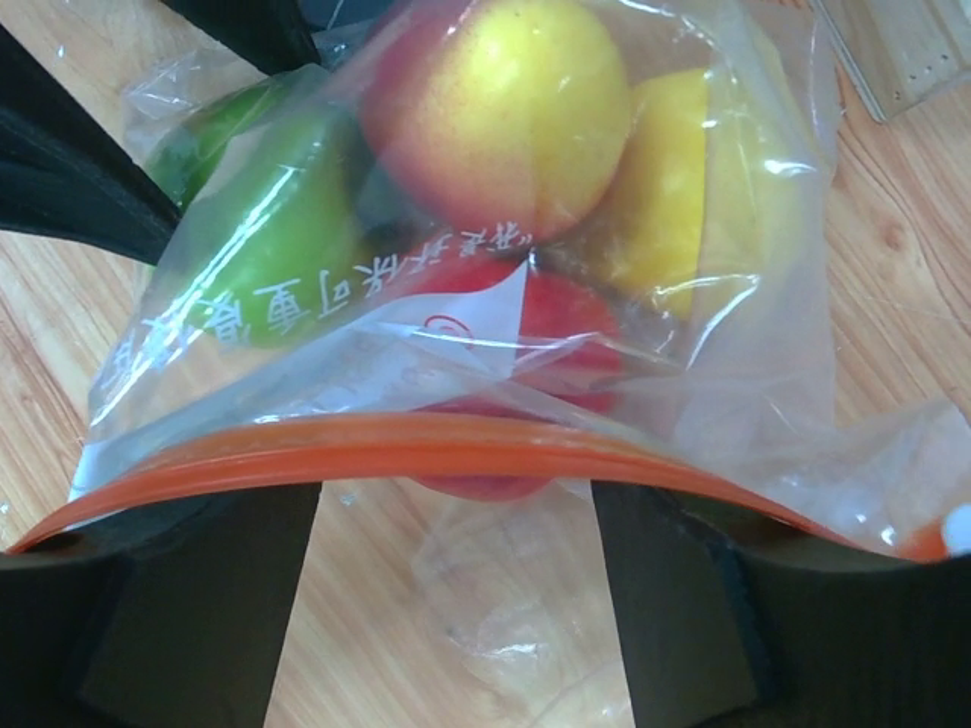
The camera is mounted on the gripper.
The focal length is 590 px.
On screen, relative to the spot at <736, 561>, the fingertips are higher.
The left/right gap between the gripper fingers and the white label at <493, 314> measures 9 mm right.
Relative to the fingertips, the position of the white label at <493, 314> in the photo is higher.
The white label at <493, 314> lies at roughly 121 mm from the camera.
